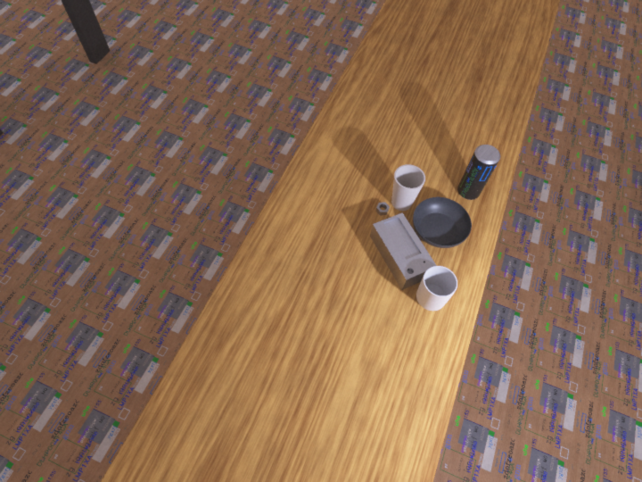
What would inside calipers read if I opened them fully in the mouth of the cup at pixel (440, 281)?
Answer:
Roughly 60 millimetres.
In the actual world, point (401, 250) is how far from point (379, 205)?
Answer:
Roughly 136 millimetres.
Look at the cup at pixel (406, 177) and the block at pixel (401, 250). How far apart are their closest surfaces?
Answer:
Roughly 34 millimetres.
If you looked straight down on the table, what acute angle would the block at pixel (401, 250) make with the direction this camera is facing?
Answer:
Roughly 28 degrees.
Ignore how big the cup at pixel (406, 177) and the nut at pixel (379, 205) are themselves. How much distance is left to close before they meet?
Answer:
Roughly 14 millimetres.
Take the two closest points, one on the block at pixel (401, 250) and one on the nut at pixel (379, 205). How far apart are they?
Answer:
Roughly 33 millimetres.
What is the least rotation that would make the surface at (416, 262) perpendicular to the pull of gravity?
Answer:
Roughly 0 degrees.
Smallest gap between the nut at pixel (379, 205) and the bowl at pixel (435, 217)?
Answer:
Roughly 56 millimetres.
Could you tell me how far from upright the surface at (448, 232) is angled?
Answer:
Roughly 90 degrees.
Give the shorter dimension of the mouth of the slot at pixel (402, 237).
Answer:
Roughly 35 millimetres.
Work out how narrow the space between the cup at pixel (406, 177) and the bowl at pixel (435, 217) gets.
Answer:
Roughly 14 millimetres.
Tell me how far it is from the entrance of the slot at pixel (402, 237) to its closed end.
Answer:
Roughly 6 millimetres.
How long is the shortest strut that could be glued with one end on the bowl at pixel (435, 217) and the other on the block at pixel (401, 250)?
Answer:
Roughly 13 millimetres.
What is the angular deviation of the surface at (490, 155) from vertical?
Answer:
Roughly 90 degrees.
